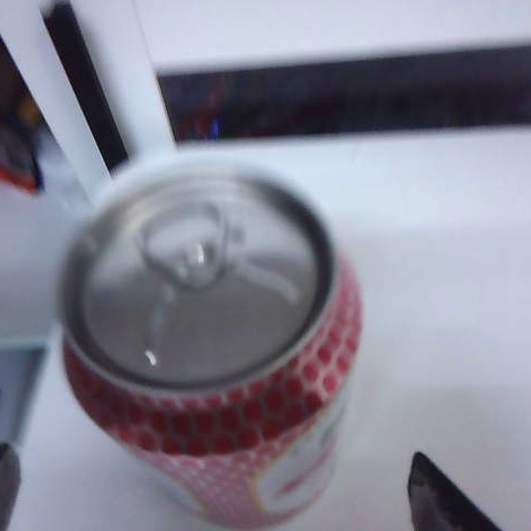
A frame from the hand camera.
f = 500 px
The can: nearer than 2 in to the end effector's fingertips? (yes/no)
Yes
